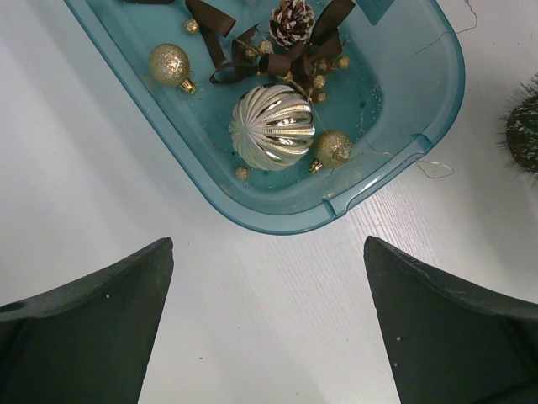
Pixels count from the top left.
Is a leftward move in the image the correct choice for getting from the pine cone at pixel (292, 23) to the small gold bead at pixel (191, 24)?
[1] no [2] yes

[2] yes

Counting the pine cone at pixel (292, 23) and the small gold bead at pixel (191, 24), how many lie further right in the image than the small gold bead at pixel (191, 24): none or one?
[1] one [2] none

[1] one

